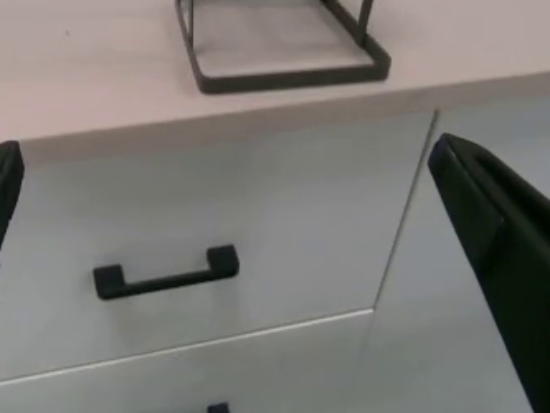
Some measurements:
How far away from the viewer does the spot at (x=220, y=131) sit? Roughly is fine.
From the look of it, the spot at (x=220, y=131) is 12 inches from the camera.
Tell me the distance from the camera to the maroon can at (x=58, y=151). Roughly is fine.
I don't see the maroon can anywhere in the frame.
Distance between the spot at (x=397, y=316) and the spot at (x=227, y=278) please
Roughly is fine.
Going straight from the spot at (x=397, y=316) to the spot at (x=227, y=278) covers 8 inches.
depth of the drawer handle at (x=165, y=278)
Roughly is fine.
The camera's distance to the drawer handle at (x=165, y=278) comes out to 14 inches.
